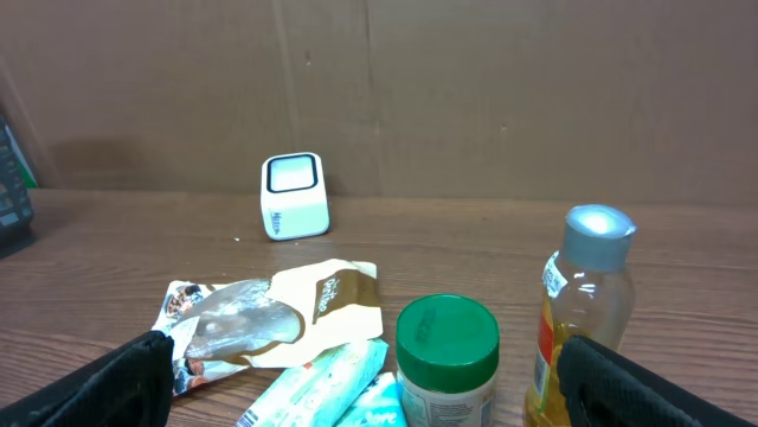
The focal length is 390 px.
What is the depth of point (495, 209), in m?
0.579
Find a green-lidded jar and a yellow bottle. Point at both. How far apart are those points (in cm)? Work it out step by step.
Green-lidded jar: at (448, 332), depth ≈ 24.0 cm
Yellow bottle: at (588, 290), depth ≈ 19.9 cm
Gap in the image plane ≈ 7.4 cm
Depth gap = 24.0 - 19.9 = 4.1 cm
Distance = sqrt(gap in the image plane^2 + depth gap^2) = sqrt(7.4^2 + 4.1^2) = 8.5 cm
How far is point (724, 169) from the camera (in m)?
0.516
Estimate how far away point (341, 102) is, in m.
0.613
